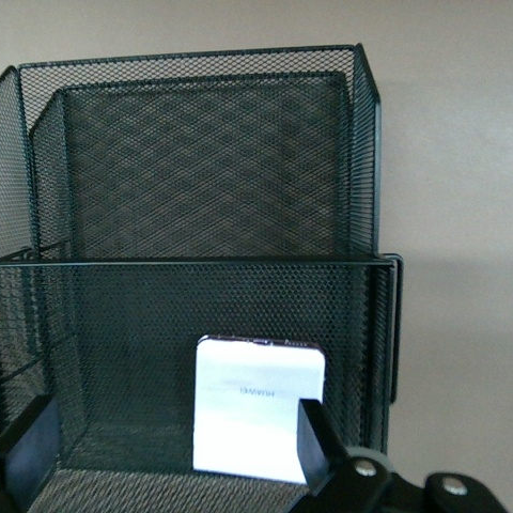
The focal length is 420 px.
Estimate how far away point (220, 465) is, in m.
0.248
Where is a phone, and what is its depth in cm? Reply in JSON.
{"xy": [252, 382], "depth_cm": 23.7}
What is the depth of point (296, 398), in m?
0.235
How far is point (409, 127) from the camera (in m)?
0.338
